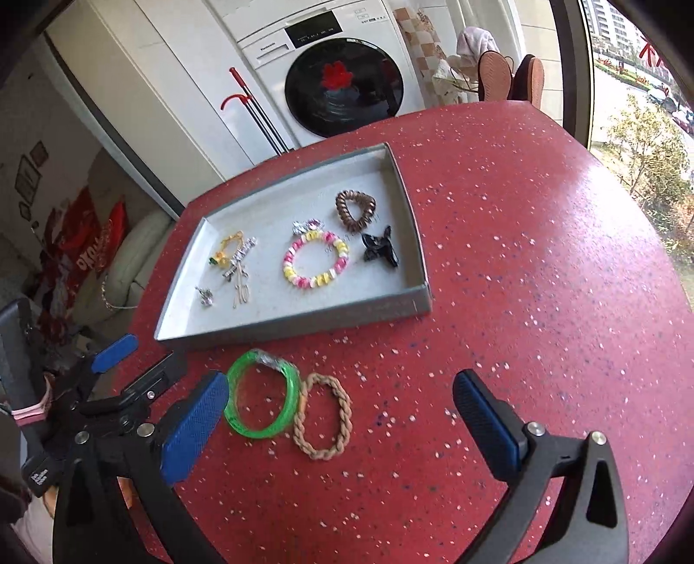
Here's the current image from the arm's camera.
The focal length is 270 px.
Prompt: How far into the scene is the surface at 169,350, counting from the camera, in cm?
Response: 28.8 centimeters.

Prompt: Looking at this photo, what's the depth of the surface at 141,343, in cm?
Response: 33.1 centimeters.

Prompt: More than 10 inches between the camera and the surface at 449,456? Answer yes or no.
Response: No.

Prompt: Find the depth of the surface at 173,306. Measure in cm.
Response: 28.5 centimeters.

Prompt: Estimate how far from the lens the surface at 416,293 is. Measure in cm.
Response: 16.3 centimeters.

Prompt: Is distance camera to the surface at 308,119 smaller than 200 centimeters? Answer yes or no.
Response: Yes.

